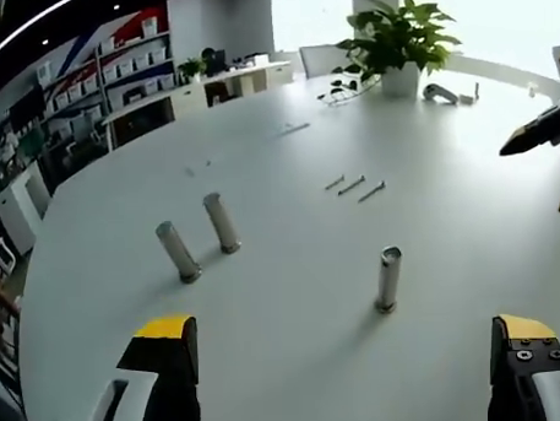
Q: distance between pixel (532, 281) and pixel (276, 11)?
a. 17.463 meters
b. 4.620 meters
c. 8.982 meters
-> b. 4.620 meters
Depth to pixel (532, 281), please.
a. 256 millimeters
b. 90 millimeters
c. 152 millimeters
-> c. 152 millimeters
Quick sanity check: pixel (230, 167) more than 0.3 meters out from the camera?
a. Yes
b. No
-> a. Yes
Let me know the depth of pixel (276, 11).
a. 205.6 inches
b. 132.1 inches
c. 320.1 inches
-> b. 132.1 inches
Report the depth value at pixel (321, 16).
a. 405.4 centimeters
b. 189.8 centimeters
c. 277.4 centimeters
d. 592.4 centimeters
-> c. 277.4 centimeters
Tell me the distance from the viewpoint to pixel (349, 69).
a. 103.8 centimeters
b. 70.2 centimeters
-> b. 70.2 centimeters
